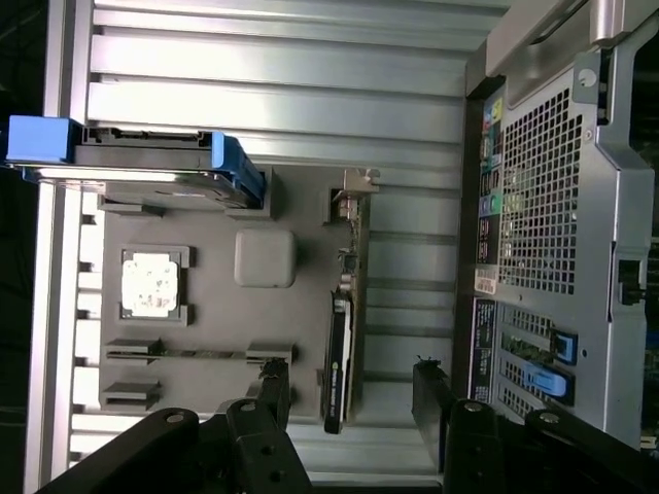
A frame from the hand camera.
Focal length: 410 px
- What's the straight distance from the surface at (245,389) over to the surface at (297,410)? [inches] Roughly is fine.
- 2 in
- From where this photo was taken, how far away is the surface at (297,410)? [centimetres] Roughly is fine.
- 34 cm
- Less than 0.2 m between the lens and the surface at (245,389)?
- no
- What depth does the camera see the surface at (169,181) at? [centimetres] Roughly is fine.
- 19 cm
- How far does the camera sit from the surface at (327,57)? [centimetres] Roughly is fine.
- 34 cm
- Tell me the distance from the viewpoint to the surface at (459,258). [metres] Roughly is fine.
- 0.33 m
